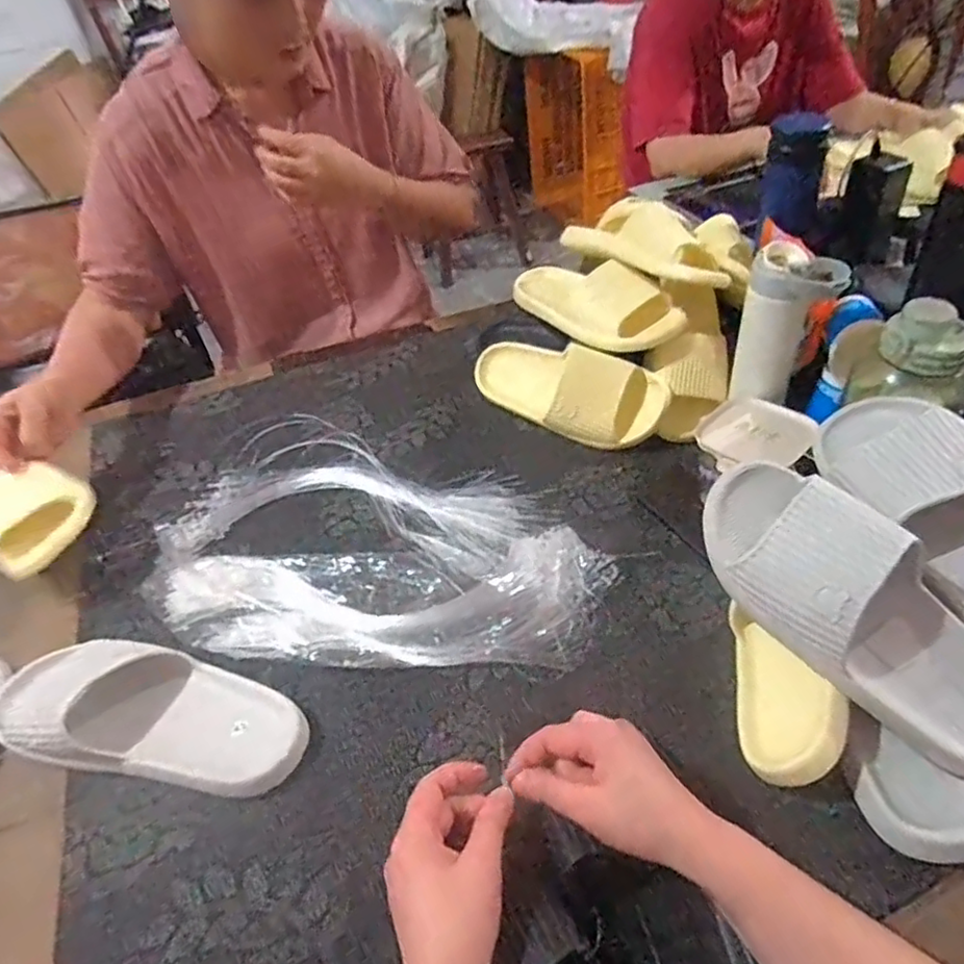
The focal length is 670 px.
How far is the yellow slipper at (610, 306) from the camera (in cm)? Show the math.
Opposite edges: (526, 270), (673, 338)
Actual size parallel to the image plane ≈ 20.3 cm
Apparent size = √((673 - 526)² + (338 - 270)²) = 162 px
Depth = focal length · actual size / apparent size = 670 · 20.3 / 162 = 84.0 cm
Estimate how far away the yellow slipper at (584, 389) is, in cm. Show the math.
Opposite edges: (478, 355), (658, 422)
Actual size parallel to the image plane ≈ 23.5 cm
Apparent size = √((658 - 478)² + (422 - 355)²) = 192 px
Depth = focal length · actual size / apparent size = 670 · 23.5 / 192 = 82.0 cm
